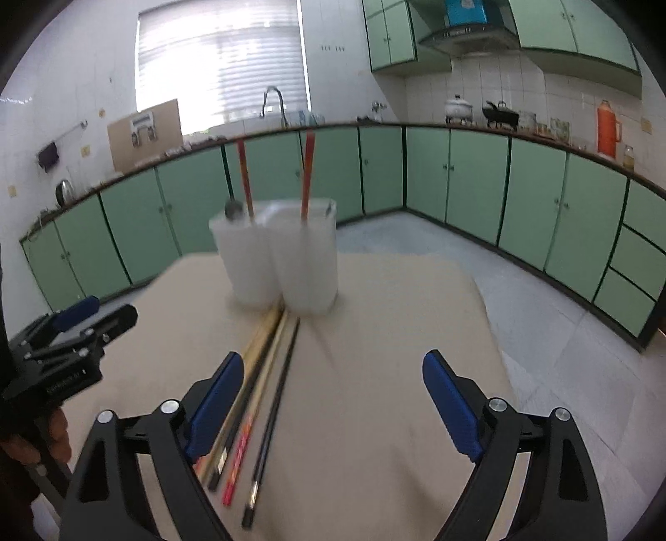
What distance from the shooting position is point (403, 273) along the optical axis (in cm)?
38.2

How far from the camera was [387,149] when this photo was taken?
1771mm

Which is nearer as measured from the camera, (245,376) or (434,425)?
(434,425)

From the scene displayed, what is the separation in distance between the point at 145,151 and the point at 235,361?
1.868 m

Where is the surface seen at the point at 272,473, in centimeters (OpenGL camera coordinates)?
(-4.8, -14.9, -15.5)

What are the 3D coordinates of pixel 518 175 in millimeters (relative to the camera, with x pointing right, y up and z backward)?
(1035, 603, -1055)

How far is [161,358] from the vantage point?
264 mm

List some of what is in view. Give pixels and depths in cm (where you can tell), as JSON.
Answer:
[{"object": "beige table", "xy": [375, 333], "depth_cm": 28.2}, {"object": "red chopstick", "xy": [307, 175]}]

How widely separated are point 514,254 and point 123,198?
2.421m

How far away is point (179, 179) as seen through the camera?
1249 mm

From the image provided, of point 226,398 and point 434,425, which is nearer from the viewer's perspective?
point 226,398

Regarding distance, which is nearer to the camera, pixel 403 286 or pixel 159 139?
pixel 403 286

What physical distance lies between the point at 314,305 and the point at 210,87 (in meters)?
2.129

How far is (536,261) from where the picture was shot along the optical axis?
113.4 cm

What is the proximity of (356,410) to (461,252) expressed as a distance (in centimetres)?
151.9

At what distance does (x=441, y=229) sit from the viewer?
1778mm

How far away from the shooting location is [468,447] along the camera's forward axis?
0.199 ft

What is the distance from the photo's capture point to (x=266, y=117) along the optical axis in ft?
5.705
